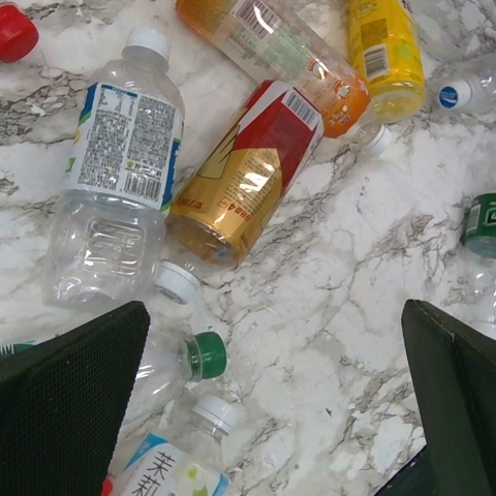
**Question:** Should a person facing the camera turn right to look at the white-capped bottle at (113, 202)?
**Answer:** Yes.

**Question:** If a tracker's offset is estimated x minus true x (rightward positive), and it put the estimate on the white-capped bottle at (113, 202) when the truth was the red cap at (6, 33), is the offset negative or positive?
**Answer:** Positive.

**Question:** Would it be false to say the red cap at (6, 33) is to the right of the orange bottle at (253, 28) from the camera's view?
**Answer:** Yes.

